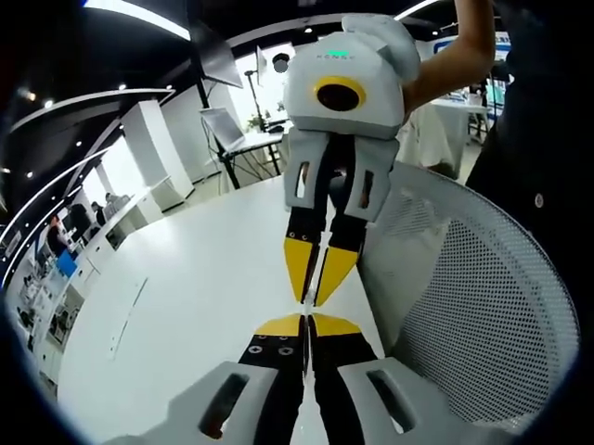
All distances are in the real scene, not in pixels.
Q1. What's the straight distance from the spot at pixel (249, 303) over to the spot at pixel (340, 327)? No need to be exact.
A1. about 22 cm

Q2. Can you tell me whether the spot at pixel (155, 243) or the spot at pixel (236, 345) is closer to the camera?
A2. the spot at pixel (236, 345)

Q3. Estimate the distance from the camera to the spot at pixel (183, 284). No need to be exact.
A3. about 33 cm

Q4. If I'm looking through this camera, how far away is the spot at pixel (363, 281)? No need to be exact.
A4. about 26 cm

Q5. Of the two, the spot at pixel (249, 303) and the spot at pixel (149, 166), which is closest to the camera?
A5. the spot at pixel (249, 303)

